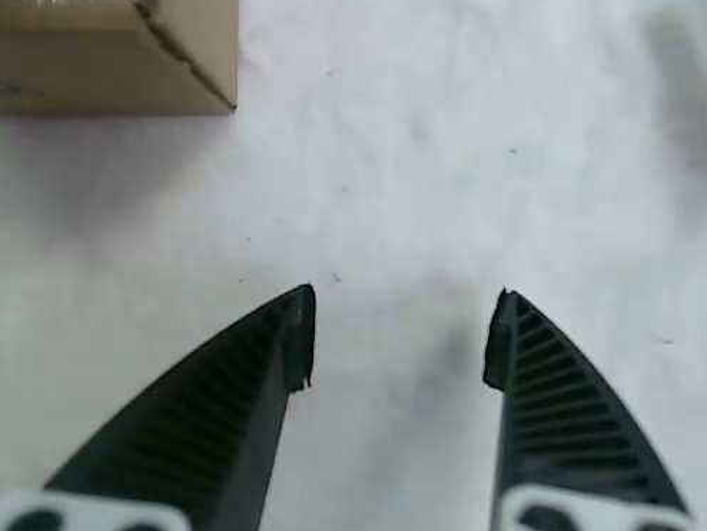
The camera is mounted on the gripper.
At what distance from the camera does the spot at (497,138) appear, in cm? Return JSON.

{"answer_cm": 16.8}

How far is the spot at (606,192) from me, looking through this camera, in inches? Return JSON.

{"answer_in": 6.5}

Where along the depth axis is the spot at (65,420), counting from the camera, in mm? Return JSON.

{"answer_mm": 168}

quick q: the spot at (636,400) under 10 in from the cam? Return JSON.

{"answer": true}

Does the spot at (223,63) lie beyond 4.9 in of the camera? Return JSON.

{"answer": true}

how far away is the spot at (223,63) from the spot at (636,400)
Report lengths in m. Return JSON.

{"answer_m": 0.131}

